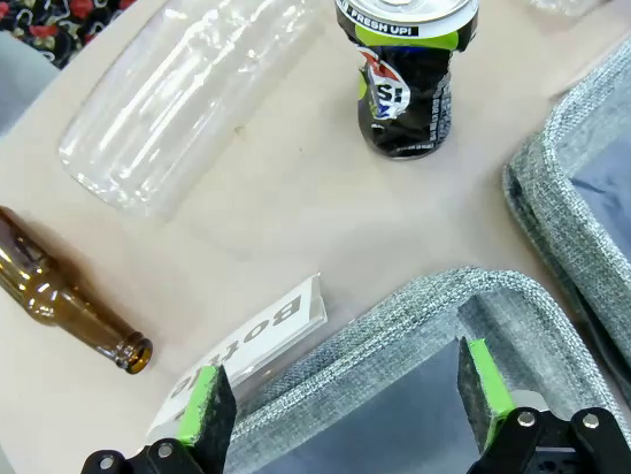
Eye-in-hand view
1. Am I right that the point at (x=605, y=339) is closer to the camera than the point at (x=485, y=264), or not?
Yes
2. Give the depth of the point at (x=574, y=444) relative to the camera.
79 mm
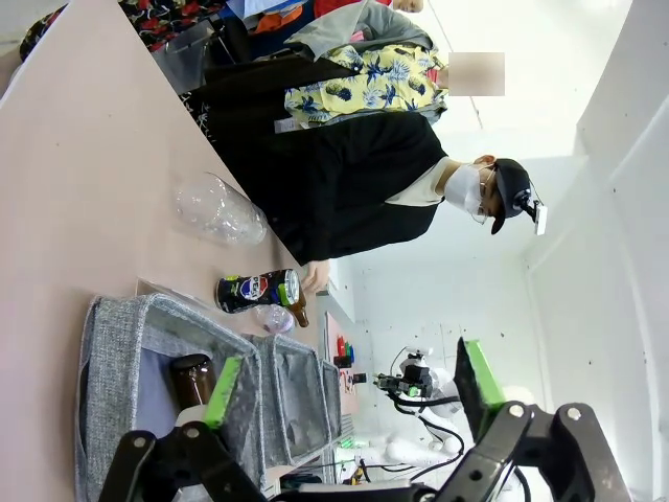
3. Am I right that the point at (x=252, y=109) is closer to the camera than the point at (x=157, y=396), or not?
No
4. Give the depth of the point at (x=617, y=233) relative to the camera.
1906 mm
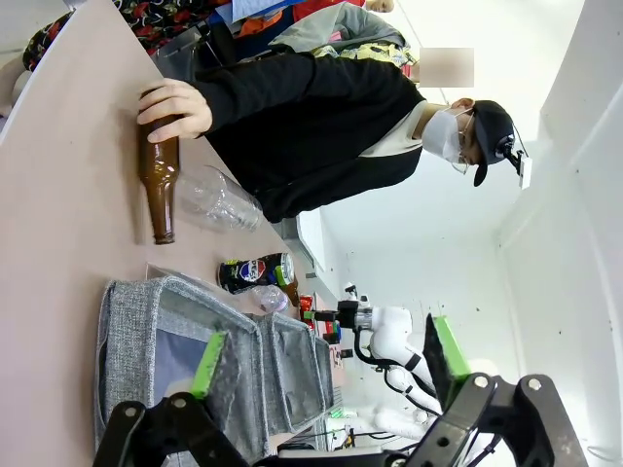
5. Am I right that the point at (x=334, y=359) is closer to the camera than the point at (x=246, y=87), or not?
No
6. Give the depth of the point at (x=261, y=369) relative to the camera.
525 mm
